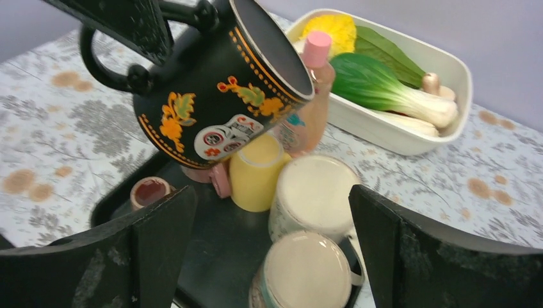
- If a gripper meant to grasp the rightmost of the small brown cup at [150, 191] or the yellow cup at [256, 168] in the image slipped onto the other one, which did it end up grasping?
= the small brown cup
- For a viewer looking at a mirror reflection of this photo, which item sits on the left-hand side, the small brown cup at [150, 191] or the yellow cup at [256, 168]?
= the yellow cup
